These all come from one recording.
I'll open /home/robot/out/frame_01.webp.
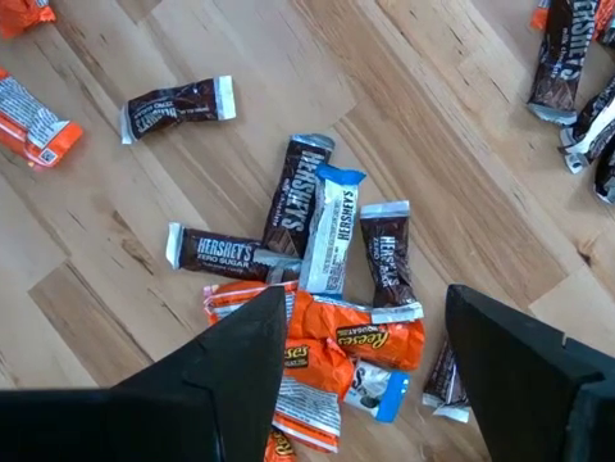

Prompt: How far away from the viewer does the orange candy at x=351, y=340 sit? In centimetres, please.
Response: 25.3 centimetres

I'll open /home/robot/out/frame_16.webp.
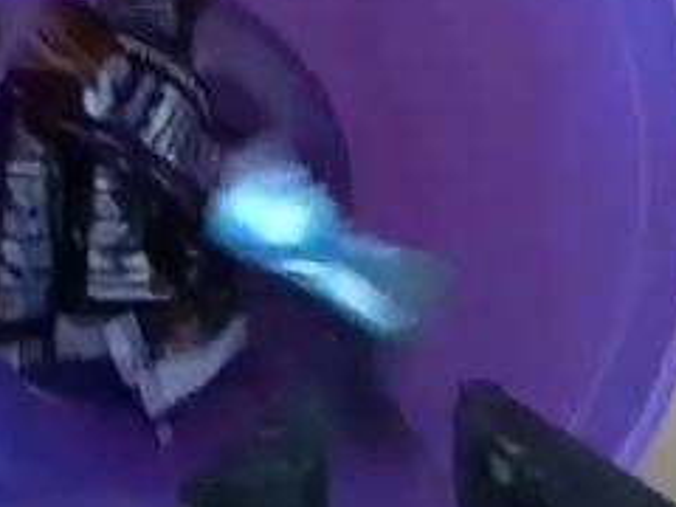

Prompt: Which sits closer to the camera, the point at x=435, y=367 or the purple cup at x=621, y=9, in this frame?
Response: the purple cup at x=621, y=9

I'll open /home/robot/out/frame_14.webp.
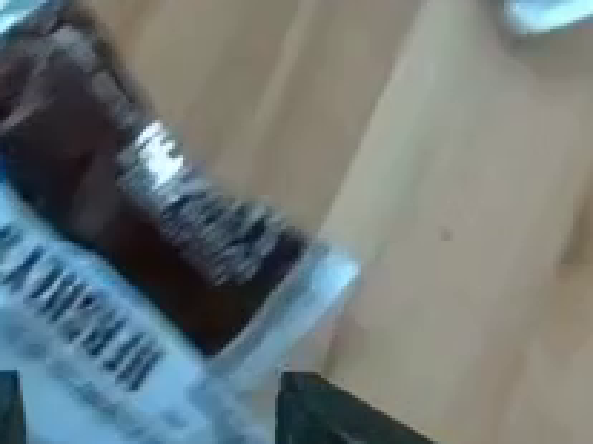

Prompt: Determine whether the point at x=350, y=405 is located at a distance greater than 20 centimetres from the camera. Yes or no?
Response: no

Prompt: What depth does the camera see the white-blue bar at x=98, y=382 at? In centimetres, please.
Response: 13.1 centimetres

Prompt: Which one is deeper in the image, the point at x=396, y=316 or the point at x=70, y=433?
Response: the point at x=396, y=316

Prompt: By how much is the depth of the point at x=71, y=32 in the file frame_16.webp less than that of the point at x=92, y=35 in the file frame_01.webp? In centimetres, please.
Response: 11.0 centimetres

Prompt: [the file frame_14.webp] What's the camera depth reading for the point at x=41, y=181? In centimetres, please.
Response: 13.8 centimetres

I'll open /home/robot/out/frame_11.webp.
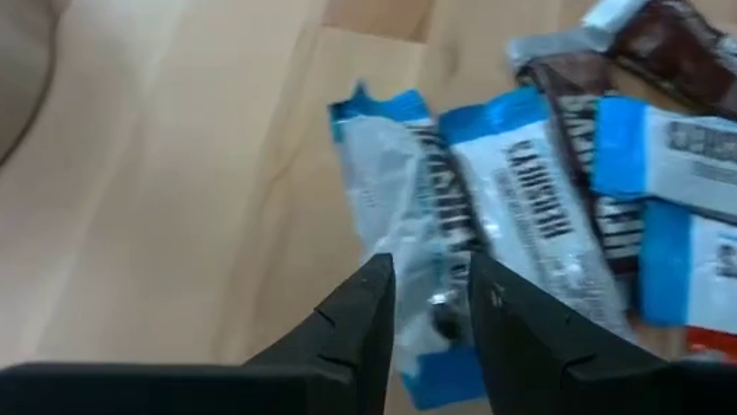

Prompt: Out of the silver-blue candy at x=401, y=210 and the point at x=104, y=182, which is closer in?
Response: the silver-blue candy at x=401, y=210

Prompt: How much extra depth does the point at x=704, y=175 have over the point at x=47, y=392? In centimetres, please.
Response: 8.0 centimetres

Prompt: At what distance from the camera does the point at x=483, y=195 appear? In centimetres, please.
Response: 12.4 centimetres

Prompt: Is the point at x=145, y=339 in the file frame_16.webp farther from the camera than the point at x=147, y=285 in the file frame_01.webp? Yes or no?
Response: no

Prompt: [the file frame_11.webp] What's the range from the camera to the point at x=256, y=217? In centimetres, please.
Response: 14.4 centimetres

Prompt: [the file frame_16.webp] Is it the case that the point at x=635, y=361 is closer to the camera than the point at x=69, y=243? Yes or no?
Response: yes

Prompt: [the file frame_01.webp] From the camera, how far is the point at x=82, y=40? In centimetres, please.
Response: 29.2 centimetres

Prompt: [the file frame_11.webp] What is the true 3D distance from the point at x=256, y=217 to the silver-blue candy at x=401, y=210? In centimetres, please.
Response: 4.9 centimetres

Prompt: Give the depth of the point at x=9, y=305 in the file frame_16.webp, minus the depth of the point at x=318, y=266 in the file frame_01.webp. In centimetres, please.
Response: -6.1 centimetres

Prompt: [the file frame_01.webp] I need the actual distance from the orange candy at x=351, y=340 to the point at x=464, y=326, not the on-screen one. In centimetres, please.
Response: 16.8 centimetres

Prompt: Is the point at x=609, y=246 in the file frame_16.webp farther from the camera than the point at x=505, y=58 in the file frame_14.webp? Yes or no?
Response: no

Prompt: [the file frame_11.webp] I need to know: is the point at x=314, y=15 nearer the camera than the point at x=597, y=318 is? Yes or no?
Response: no

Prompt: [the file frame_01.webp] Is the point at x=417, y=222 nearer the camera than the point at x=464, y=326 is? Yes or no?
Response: no

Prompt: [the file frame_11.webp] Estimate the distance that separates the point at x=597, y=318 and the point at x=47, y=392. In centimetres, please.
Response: 11.3 centimetres

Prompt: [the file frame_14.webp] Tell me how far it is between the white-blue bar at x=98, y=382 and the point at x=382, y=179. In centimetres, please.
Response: 7.0 centimetres

